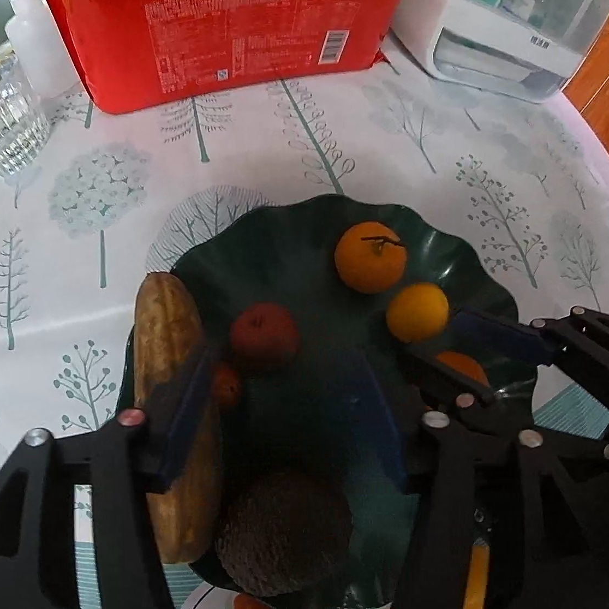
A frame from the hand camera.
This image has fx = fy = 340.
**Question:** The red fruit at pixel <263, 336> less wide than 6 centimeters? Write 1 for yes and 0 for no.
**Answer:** 1

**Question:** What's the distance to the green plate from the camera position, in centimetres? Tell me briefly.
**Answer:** 19.2 centimeters, roughly.

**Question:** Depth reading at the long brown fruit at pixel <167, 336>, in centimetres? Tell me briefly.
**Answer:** About 13.0 centimeters.

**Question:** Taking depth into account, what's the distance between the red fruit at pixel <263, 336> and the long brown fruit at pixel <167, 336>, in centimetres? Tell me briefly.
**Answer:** 4.8 centimeters

